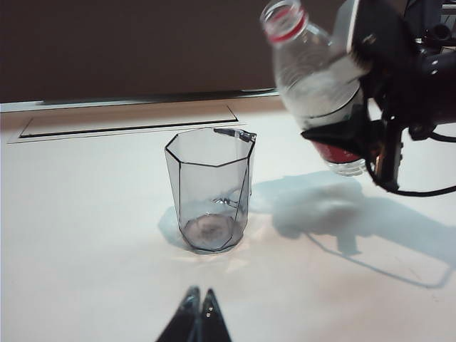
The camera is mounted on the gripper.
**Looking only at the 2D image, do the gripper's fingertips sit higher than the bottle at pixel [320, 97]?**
no

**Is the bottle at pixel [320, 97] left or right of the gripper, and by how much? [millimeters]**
right 83 mm

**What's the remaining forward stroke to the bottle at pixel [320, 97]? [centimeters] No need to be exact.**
21 cm

